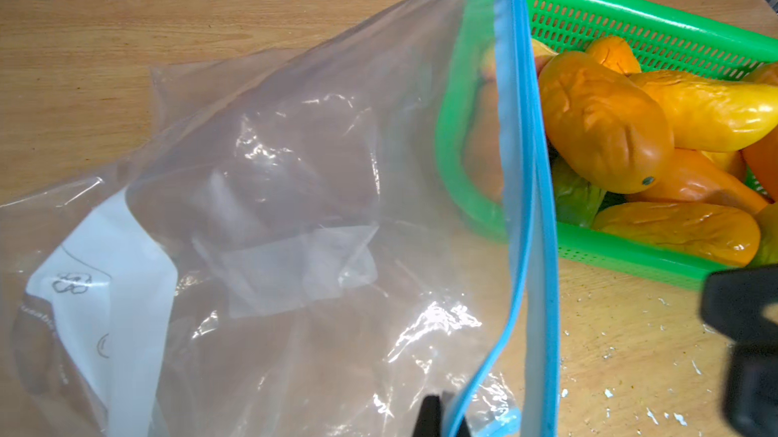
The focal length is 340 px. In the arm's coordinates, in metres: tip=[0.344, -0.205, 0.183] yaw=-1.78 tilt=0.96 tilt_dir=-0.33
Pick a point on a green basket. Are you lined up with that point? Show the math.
Green basket: pixel (670, 26)
Going straight down, the gripper lands at: (395, 407)
Offset right in the image ≈ 0.253 m
Offset up in the image ≈ 0.316 m
Image right, in the arm's axes = (cos(yaw), sin(yaw)) = (cos(-1.78), sin(-1.78)) = (-0.208, -0.978)
Image up, in the arm's axes = (-sin(yaw), cos(yaw)) = (0.978, -0.208)
Move = offset right × image right + offset up × image up = 0.253 × (-0.208, -0.978) + 0.316 × (0.978, -0.208) = (0.256, -0.313) m
Target = tip + move = (0.344, -0.205) + (0.256, -0.313) = (0.600, -0.518) m
Distance to move = √(0.256² + (-0.313)²) = 0.404 m
Lined up (within 0.02 m)? 0.404 ≥ 0.02, so no
